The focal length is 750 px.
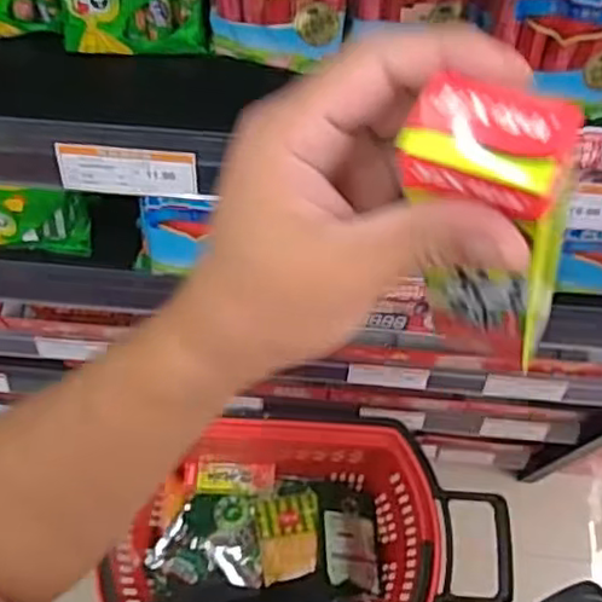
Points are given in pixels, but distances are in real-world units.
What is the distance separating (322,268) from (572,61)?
0.329m

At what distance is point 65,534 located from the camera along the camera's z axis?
12.65 inches

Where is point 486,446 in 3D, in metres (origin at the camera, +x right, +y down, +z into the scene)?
(0.321, 0.250, 1.319)

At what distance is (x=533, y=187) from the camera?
19.6 cm

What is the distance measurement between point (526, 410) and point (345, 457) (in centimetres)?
27.8

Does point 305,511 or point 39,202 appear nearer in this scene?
point 39,202

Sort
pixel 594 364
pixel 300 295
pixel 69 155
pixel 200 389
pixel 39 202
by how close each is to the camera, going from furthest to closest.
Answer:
pixel 594 364, pixel 39 202, pixel 69 155, pixel 200 389, pixel 300 295

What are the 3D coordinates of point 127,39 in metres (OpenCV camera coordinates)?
(-0.122, -0.184, 0.509)

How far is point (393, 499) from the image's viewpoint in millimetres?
1174

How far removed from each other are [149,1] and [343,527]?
0.914 metres

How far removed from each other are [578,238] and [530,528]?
953mm

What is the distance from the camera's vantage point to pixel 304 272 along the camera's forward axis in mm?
230

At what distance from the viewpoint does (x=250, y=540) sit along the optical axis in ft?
3.825

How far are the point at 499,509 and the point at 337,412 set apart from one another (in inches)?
10.11

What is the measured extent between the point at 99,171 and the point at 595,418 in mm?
865

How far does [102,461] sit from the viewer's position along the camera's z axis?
0.302 m

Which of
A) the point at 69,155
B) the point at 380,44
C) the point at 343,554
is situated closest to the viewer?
the point at 380,44

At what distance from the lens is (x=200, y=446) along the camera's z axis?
1.190 meters

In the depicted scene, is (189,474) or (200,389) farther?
(189,474)

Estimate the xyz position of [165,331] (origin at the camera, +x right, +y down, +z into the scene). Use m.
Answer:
(-0.048, 0.010, 0.264)

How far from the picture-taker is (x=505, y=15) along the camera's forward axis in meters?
0.458

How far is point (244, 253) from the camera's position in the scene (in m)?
0.235
